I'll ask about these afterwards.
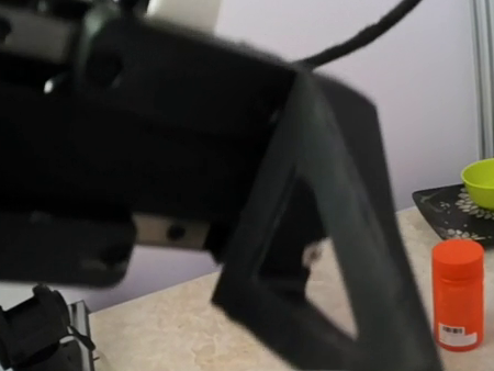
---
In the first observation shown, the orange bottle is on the right.
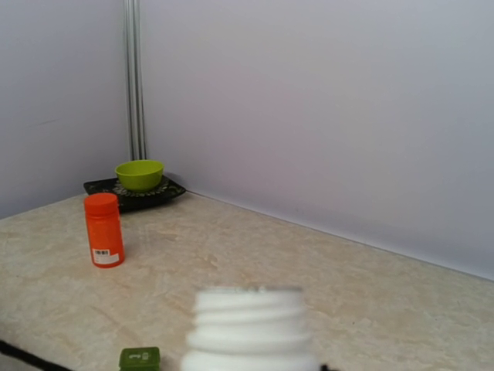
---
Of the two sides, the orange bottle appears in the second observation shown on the left.
